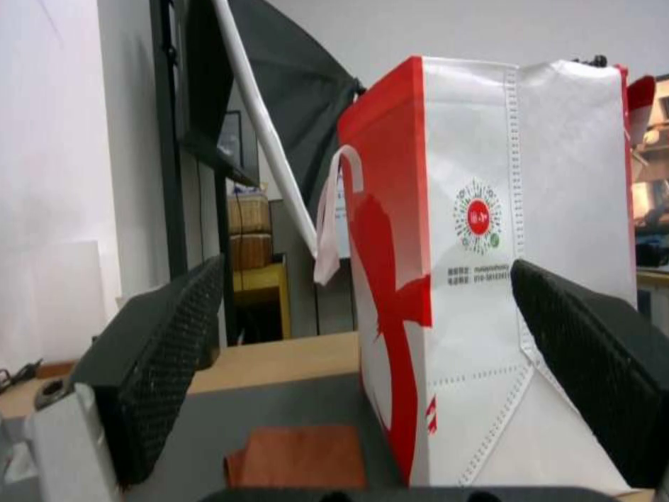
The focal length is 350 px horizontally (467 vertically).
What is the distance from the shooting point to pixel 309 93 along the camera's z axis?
110.1 centimetres

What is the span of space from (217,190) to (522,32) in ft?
8.29

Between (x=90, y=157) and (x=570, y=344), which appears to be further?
(x=90, y=157)

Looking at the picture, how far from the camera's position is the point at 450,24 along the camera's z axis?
8.737ft

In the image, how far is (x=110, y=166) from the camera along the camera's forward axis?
862 mm

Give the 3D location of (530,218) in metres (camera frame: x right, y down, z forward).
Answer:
(0.158, -0.020, 0.277)

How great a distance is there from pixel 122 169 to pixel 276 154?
1.322 ft

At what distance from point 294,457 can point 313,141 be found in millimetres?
846

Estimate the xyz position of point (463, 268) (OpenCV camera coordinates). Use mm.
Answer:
(100, 10, 268)

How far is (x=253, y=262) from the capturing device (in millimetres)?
2414

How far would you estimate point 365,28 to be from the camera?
269.7 cm

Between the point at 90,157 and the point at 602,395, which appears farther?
the point at 90,157

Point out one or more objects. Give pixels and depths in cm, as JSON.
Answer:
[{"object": "rust-red towel", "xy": [300, 456], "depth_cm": 35.2}]

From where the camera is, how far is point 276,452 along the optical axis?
356mm

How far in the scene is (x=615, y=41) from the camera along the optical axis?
2643 millimetres

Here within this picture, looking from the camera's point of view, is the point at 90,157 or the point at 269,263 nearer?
the point at 90,157

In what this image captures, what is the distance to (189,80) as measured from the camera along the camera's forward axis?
2.785 ft

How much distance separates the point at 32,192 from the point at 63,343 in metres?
0.30
